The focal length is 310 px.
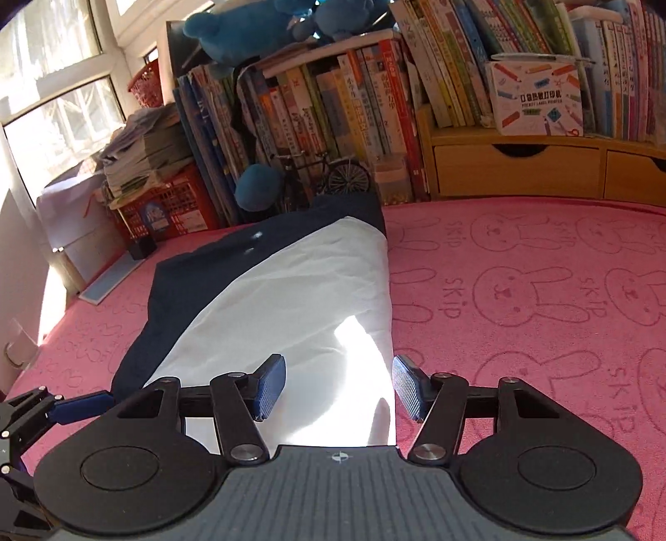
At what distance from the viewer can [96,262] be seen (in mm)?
586

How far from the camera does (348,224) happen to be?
10.84 inches

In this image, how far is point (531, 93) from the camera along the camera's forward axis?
0.842 ft

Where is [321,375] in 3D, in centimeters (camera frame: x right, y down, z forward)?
(-1.1, 5.1, 17.3)

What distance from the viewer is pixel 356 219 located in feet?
0.92

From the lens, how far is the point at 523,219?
0.31 metres

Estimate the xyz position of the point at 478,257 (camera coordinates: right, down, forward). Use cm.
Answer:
(13.5, -2.8, 28.4)

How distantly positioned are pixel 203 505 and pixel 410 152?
41.0cm

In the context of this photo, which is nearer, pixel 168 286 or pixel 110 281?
pixel 168 286

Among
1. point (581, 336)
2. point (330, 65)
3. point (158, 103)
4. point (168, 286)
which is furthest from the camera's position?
point (158, 103)

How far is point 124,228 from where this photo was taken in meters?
0.63

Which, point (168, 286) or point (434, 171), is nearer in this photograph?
point (168, 286)

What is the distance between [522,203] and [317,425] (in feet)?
1.15

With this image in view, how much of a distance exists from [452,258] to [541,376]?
15.3 centimetres

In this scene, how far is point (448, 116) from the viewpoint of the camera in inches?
14.82

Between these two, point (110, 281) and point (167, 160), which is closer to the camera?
point (167, 160)

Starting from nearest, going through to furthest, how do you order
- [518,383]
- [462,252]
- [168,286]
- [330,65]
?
1. [518,383]
2. [168,286]
3. [462,252]
4. [330,65]

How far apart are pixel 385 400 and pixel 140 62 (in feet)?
3.24

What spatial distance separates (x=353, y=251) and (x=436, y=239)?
120mm

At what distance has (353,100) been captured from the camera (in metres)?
0.38

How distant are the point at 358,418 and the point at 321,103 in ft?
1.37

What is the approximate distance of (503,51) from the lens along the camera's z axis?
0.927 feet

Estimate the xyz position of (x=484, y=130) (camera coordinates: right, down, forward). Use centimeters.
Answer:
(19.0, -20.5, 34.1)
